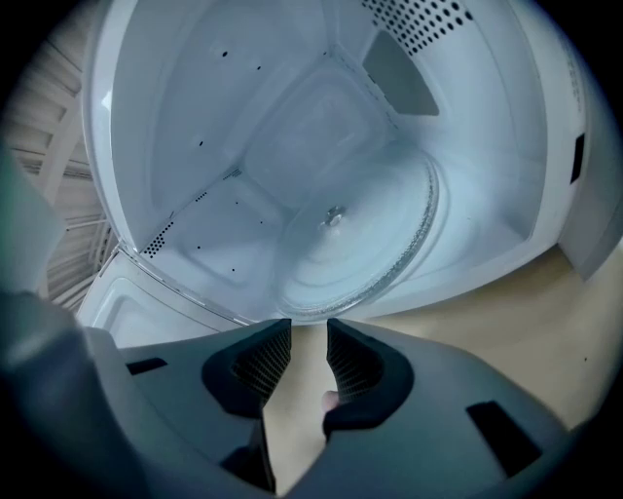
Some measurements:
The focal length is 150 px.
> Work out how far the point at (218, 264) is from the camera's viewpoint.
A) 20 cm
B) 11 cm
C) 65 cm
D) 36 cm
A
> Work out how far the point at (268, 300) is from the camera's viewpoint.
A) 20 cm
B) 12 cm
A
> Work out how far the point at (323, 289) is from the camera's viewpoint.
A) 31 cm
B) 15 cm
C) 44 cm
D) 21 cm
B
